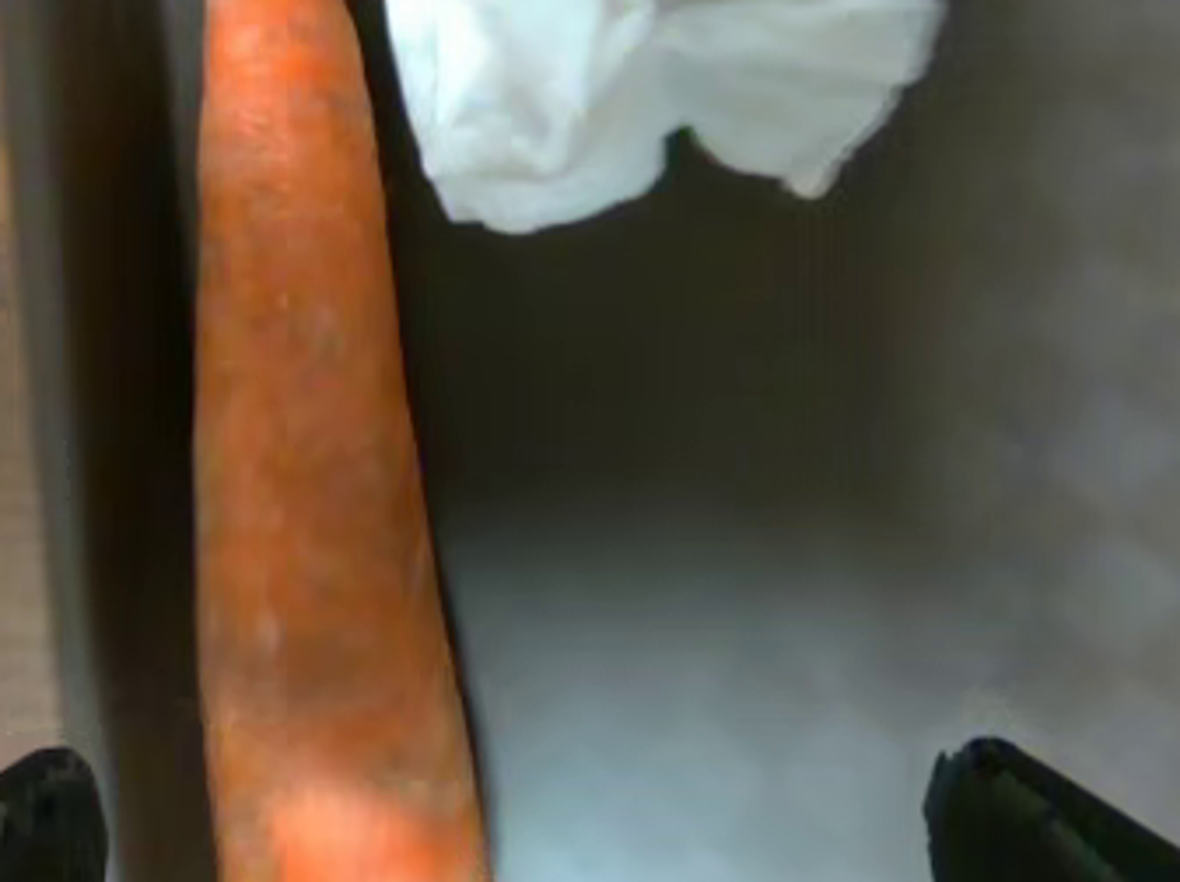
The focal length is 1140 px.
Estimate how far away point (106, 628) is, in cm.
13.7
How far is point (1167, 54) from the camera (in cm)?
13.8
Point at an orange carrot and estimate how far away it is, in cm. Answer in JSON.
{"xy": [351, 852], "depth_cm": 11.0}
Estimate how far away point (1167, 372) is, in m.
0.138
